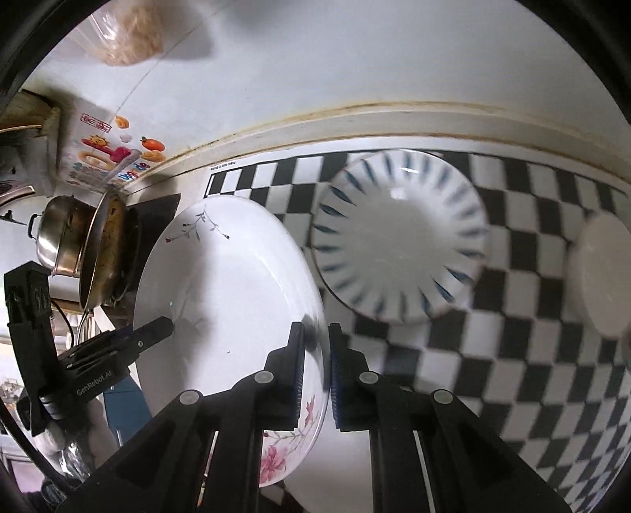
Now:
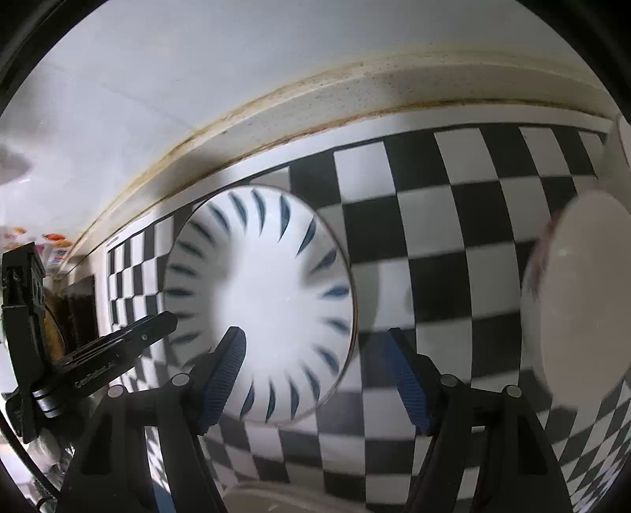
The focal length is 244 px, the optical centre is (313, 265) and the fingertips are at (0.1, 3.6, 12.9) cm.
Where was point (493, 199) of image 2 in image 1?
[556, 211]
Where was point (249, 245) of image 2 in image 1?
[409, 192]
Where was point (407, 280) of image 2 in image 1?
[507, 241]
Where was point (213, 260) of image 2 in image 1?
[372, 196]
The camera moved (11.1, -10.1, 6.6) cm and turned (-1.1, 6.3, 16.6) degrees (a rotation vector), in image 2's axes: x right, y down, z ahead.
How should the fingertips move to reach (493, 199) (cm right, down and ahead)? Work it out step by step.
Same point in image 1: (556, 211)
Lens distortion: too large to triangulate
Depth ≈ 14.1 cm
Right of the camera ≈ 13.5 cm
Down from the camera ≈ -5.0 cm
Offset = (right, down, depth) - fingertips = (13.5, -5.0, 14.1) - (0.1, 3.6, 12.9) = (13.4, -8.6, 1.2) cm
Between the fingers? no
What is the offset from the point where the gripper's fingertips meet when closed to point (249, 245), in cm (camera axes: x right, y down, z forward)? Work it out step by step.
Same point in image 1: (409, 192)
Lens distortion: too large to triangulate
Depth ≈ 21.0 cm
Right of the camera = (x - centre x) * depth / focal length = (249 - 313) * 21.0 / 244 = -5.5 cm
Down from the camera = (y - centre y) * depth / focal length = (245 - 265) * 21.0 / 244 = -1.7 cm
Offset = (right, down, depth) - fingertips = (-5.5, -1.7, 21.0) - (0.1, 3.6, 12.9) = (-5.6, -5.3, 8.1) cm
Between the fingers? no
